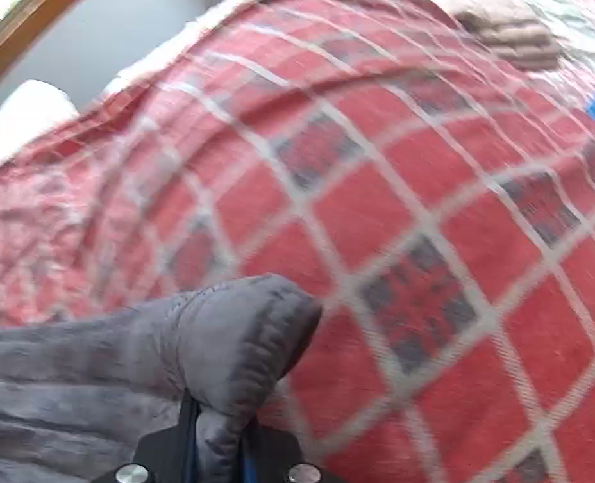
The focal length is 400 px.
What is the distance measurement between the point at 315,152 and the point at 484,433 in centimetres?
14.8

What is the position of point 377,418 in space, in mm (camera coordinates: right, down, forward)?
(33, 66, 138)

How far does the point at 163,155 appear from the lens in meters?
0.262

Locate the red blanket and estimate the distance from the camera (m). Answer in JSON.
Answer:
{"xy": [440, 270], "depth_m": 0.152}

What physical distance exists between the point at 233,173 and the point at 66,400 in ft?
0.627

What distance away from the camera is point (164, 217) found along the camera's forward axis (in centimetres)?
23.3

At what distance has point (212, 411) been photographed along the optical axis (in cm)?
9.7

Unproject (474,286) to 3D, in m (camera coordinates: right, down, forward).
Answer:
(0.072, 0.015, 0.146)

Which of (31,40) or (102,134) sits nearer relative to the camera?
(102,134)

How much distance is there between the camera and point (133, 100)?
1.561 ft

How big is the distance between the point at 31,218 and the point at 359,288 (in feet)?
1.435

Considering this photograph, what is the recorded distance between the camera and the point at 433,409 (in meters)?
0.133

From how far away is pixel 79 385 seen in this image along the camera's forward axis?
0.718 ft

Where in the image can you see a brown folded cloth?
(517, 36)

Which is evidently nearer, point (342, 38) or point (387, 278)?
point (387, 278)

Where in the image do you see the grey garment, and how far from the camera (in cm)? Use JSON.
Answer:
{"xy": [229, 334], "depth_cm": 10.0}

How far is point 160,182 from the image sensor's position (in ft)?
0.822

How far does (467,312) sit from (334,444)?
73 mm

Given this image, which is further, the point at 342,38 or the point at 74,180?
the point at 74,180

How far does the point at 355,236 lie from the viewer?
16.9 cm
